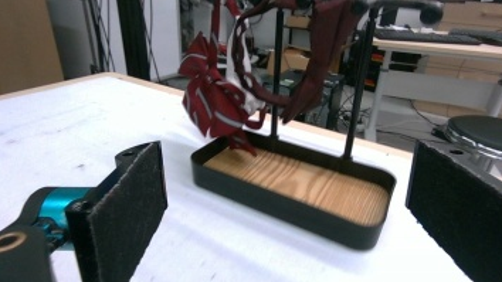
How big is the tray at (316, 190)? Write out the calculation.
Actual size ≈ 20.2 cm
Edges: (192, 158), (386, 214)
Size in the image = √((386 - 192)² + (214 - 158)²) = 202 px
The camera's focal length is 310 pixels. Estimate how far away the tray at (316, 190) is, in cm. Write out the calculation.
Distance = focal length · actual size / size in the image = 310 · 20.2 / 202 = 31.0 cm
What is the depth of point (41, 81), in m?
1.745
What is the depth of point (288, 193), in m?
0.312
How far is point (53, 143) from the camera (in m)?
0.399
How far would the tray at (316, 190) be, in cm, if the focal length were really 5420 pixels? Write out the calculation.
Distance = focal length · actual size / size in the image = 5420 · 20.2 / 202 = 542.0 cm
